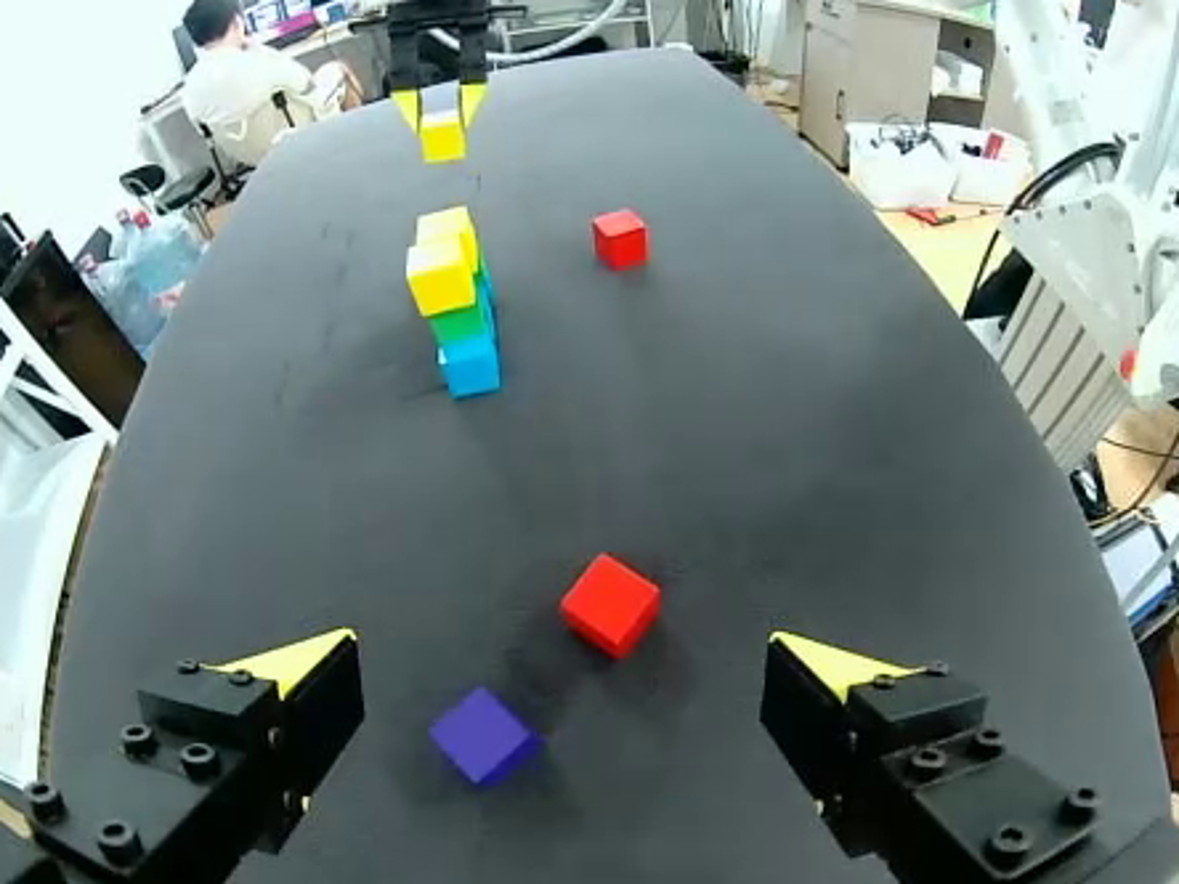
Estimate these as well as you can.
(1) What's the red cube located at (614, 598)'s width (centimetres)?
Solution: Close to 3.4 centimetres.
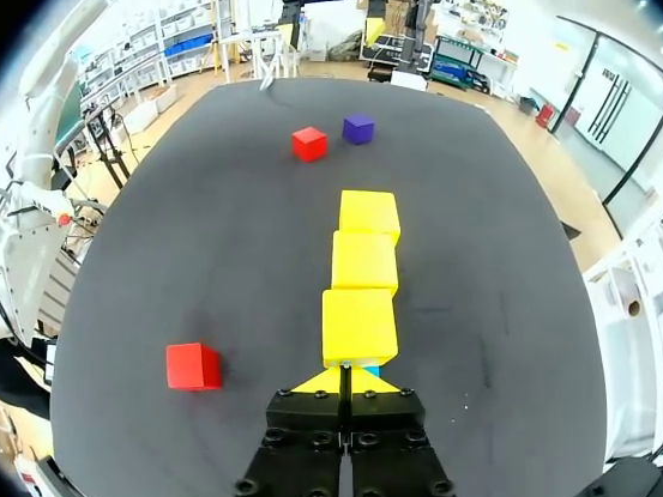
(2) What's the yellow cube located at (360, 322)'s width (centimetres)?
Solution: Close to 3.0 centimetres.
